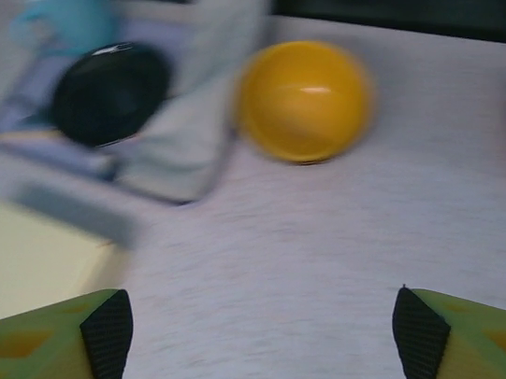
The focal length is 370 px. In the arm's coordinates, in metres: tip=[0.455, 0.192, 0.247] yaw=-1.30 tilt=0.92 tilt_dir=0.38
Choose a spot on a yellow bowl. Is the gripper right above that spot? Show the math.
Yellow bowl: at (305, 101)
Going straight down, the gripper lands at: (302, 335)
Gap right in the picture ~ 0.016 m
Gap up in the picture ~ 0.197 m
Picture right, in the arm's axes = (cos(yaw), sin(yaw)) = (cos(-1.30), sin(-1.30)) = (0.267, -0.964)
Picture up, in the arm's axes = (-sin(yaw), cos(yaw)) = (0.964, 0.267)
Move = gap right * picture right + gap up * picture up = 0.016 * (0.267, -0.964) + 0.197 * (0.964, 0.267) = (0.194, 0.037) m
Goal = tip + move = (0.455, 0.192) + (0.194, 0.037) = (0.649, 0.229) m
Distance to move = sqrt(0.194**2 + 0.037**2) = 0.197 m
Lined up (within 0.02 m)? 0.197 >= 0.02, so no
